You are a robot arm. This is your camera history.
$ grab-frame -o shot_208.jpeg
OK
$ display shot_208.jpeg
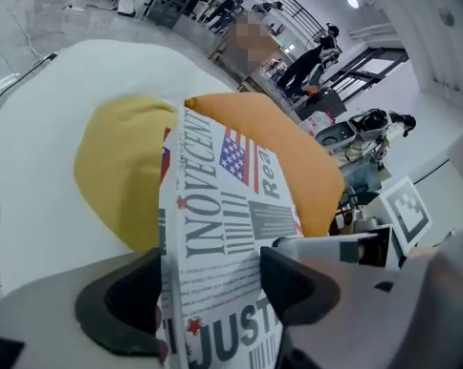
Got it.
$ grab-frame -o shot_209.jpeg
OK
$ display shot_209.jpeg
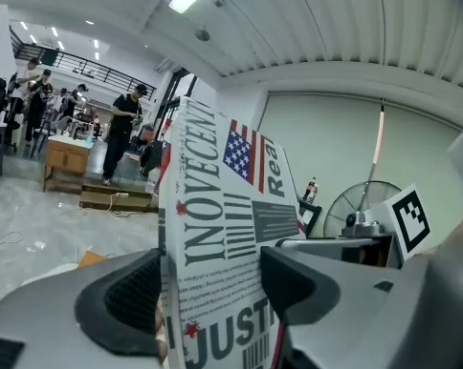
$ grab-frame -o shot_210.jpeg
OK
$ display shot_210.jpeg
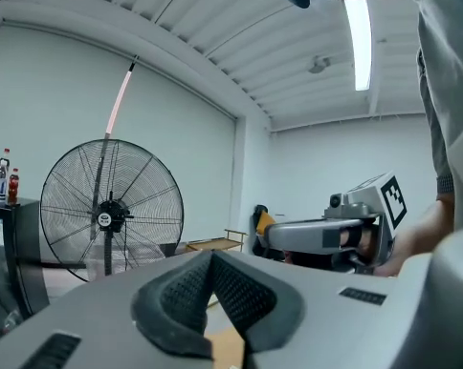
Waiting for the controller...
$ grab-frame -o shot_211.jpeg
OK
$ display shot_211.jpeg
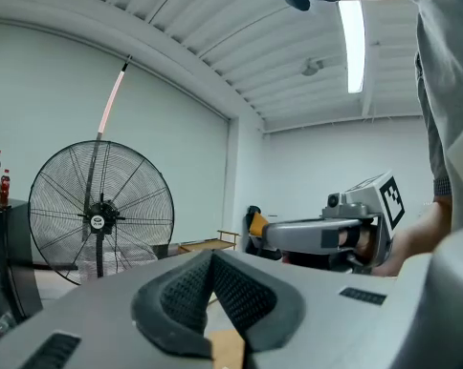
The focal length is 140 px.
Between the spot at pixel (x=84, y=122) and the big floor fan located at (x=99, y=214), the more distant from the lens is the spot at pixel (x=84, y=122).
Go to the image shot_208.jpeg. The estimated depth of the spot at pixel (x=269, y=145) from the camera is 33 cm.
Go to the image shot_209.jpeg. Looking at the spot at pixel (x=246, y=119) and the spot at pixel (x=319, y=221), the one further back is the spot at pixel (x=246, y=119).
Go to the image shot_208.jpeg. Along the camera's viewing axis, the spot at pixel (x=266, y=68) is 224 cm out.
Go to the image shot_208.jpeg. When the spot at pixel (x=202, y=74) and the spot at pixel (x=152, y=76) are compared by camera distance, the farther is the spot at pixel (x=202, y=74).
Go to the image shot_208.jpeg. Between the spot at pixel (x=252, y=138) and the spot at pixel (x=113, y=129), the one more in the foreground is the spot at pixel (x=113, y=129).
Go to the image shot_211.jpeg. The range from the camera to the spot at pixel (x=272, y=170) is 263 cm.
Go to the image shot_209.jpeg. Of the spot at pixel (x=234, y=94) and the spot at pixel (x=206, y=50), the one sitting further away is the spot at pixel (x=234, y=94).
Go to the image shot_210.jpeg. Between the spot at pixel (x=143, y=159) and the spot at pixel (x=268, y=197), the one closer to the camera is the spot at pixel (x=143, y=159).
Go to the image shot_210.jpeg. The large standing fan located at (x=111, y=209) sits 54 cm from the camera.
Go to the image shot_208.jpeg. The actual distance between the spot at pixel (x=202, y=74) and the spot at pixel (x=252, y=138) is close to 35 cm.
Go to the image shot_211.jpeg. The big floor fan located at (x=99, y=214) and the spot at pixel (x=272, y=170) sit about 256 cm from each other.
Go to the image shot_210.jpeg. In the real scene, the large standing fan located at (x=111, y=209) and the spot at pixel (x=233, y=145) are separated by 189 cm, point to point.
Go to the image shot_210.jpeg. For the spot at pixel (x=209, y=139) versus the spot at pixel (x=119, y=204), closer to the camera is the spot at pixel (x=119, y=204).
